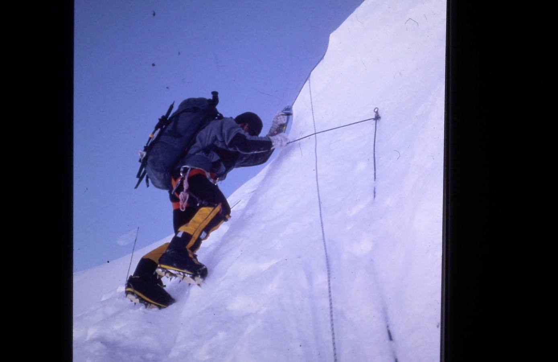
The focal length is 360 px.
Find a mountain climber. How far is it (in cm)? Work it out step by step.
Pixel: (202, 200)
Opposite edges: (142, 303), (254, 113)
Apparent size = sqrt((254 - 142)^2 + (303 - 113)^2) = 221 px
True size ≈ 149.7 cm
Depth = focal length * true size / apparent size = 360 * 149.7 / 221 = 243.9 cm
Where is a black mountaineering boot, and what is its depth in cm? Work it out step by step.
Pixel: (181, 264)
Opposite edges: (163, 253), (205, 278)
Apparent size = sqrt((205 - 163)^2 + (278 - 253)^2) = 49 px
True size ≈ 30.8 cm
Depth = focal length * true size / apparent size = 360 * 30.8 / 49 = 226.3 cm
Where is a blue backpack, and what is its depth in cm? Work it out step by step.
Pixel: (174, 139)
Opposite edges: (137, 187), (212, 92)
Apparent size = sqrt((212 - 137)^2 + (187 - 92)^2) = 121 px
True size ≈ 81.5 cm
Depth = focal length * true size / apparent size = 360 * 81.5 / 121 = 242.5 cm
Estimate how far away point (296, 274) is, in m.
2.15
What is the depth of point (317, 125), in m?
2.88
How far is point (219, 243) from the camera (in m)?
2.50
